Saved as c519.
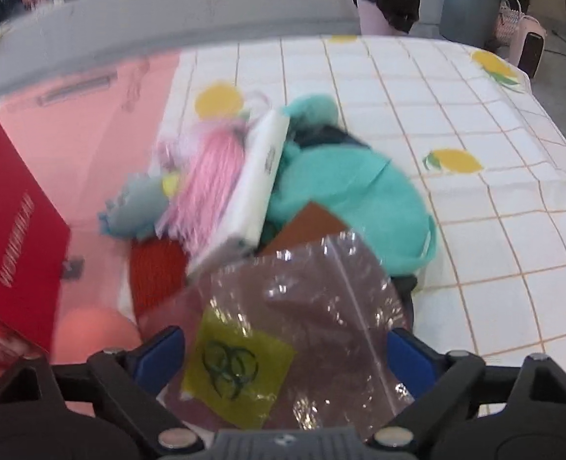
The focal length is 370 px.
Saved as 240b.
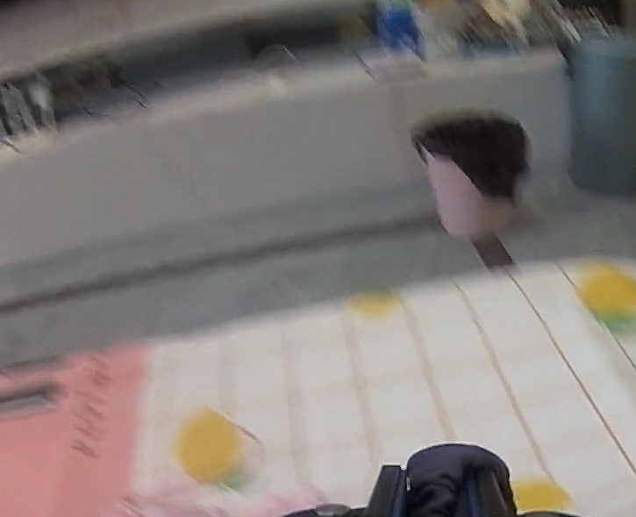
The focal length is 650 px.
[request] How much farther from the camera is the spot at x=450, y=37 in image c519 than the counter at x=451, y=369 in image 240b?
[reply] 0.825m
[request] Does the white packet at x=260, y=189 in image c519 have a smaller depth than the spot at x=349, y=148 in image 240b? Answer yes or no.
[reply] yes
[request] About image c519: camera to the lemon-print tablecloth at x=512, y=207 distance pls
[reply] 0.232m
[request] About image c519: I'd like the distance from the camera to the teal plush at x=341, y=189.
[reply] 0.200m
